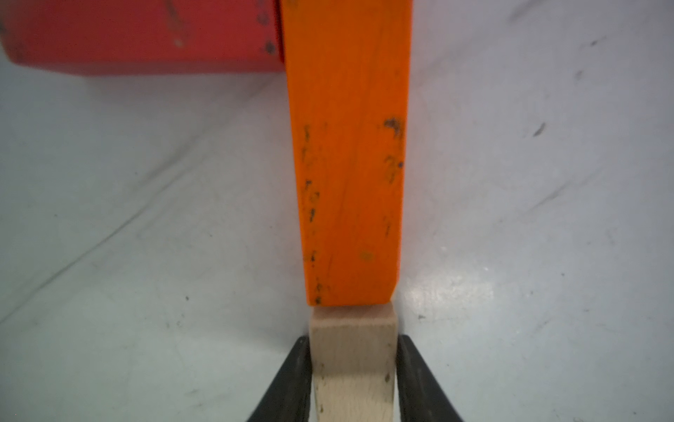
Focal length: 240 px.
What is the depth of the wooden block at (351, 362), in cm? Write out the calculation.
True size ~ 2.7 cm
Endpoints: (312, 362), (395, 362)
Apparent size = 395 - 312 = 83 px
Distance from the camera = focal length * true size / apparent size = 240 * 2.7 / 83 = 7.8 cm
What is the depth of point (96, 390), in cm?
9.9
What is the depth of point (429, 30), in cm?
6.0
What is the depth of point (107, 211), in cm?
7.5
